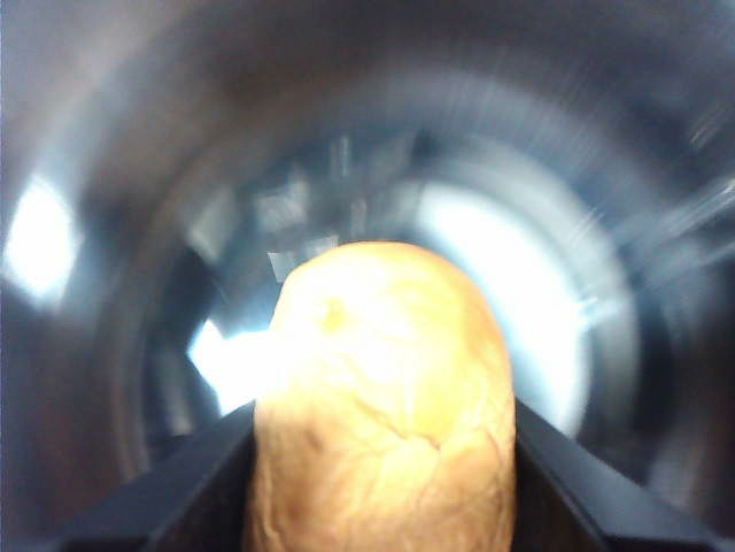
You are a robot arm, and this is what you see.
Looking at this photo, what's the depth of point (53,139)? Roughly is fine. Around 12cm.
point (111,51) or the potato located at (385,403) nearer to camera I'd say the potato located at (385,403).
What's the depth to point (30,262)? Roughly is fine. It's 12cm away.
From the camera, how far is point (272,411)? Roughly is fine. 9cm.
